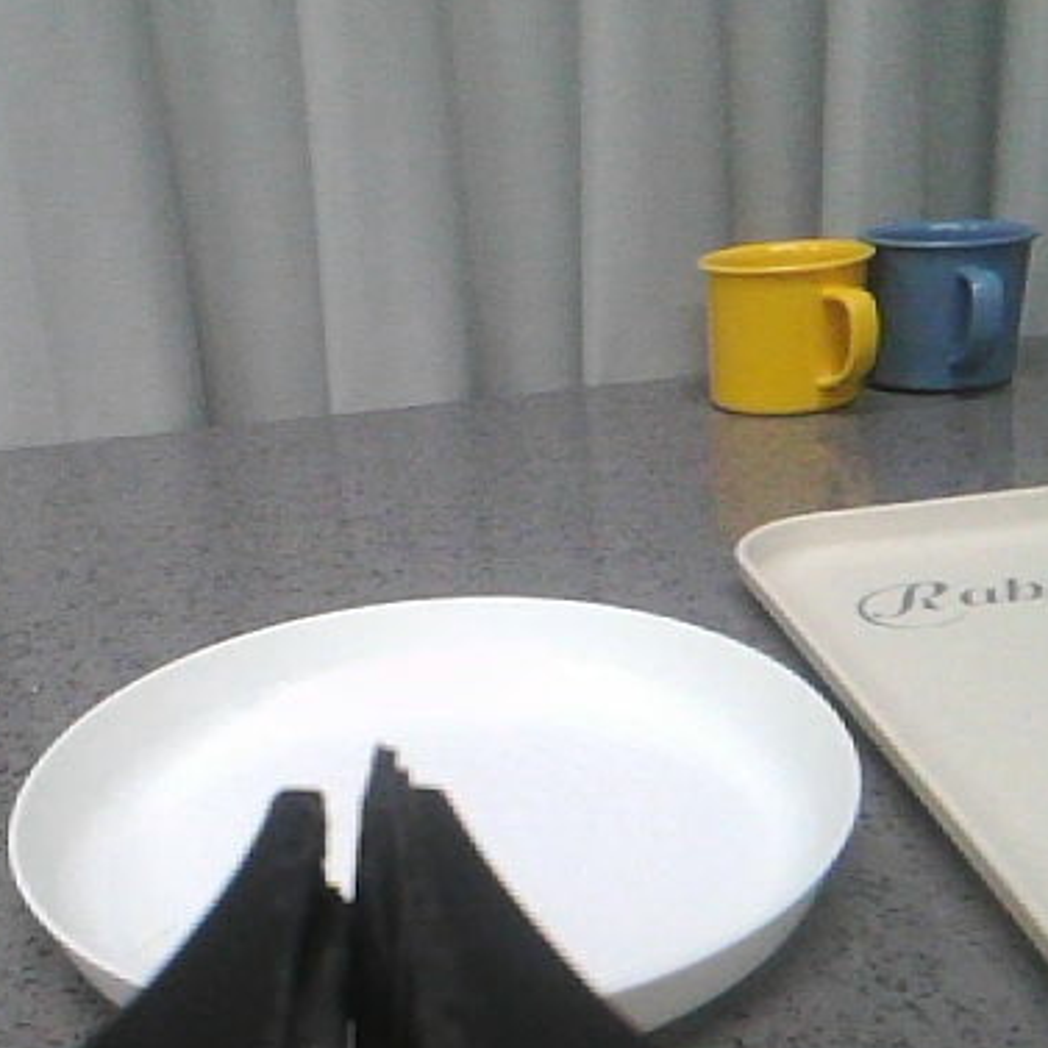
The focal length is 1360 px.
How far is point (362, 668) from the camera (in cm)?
39.6
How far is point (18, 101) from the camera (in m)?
0.667
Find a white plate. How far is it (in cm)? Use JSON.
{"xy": [587, 776], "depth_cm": 33.3}
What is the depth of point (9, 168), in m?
0.677
